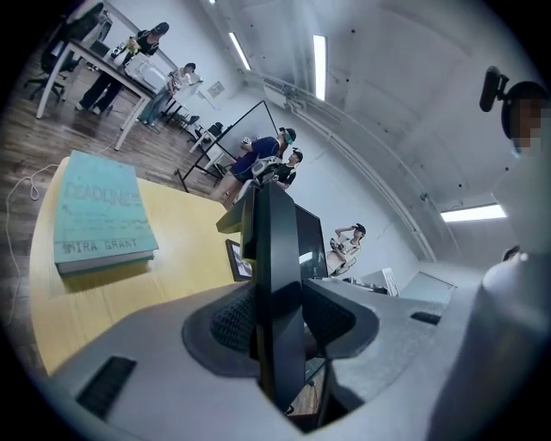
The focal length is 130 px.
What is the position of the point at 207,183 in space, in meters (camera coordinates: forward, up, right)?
(2.502, 0.748, -1.474)

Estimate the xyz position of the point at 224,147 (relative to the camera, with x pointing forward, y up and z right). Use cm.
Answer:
(170.1, 104.3, -77.5)

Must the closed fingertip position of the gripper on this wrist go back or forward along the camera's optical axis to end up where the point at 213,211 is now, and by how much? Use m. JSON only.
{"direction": "forward", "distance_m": 0.400}

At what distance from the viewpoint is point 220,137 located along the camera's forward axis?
1524 millimetres

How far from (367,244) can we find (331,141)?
2604mm

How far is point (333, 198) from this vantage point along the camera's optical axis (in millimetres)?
3020

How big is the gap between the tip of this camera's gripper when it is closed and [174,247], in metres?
0.278

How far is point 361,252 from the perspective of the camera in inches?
107.37

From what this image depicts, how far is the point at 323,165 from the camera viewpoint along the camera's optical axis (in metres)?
3.150

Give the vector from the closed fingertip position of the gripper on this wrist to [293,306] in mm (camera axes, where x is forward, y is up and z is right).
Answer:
(-21, -15, 5)

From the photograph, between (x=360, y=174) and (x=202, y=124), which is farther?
(x=202, y=124)

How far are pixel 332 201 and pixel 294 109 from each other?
2702 mm

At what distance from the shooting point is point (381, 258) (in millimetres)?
2573

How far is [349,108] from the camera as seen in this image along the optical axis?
90.68 inches

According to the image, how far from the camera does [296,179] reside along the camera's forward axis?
3239mm

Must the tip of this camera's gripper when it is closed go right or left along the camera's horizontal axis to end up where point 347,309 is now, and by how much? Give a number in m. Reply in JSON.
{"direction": "right", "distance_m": 0.030}

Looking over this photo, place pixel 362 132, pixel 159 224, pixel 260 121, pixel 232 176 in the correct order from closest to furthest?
pixel 159 224 < pixel 232 176 < pixel 260 121 < pixel 362 132

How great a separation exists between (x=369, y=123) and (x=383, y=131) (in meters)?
0.375

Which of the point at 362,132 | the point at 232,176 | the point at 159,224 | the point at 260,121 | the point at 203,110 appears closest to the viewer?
the point at 159,224

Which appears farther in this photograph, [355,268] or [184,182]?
[355,268]

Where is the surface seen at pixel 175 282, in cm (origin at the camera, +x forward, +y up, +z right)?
(19.4, -12.3, -19.3)

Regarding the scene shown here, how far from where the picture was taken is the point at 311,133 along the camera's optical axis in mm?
3284

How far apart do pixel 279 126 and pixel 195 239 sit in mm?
4280

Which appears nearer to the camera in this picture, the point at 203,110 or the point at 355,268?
the point at 355,268

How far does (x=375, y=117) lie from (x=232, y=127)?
3.163m

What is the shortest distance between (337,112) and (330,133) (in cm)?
74.6

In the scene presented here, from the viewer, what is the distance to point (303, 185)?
10.478 feet
